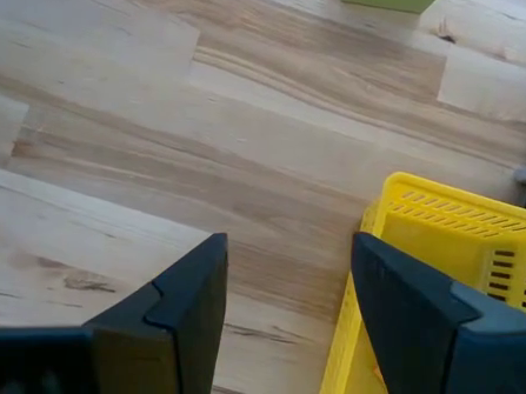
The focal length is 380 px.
> Would a gripper entering from the right border of the photo reach the yellow bin seen at (507, 248) sooner than one entering from the left border?
yes
> Should a planner that only sees the right half of the picture be able to grasp the yellow bin seen at (507, 248)?
yes
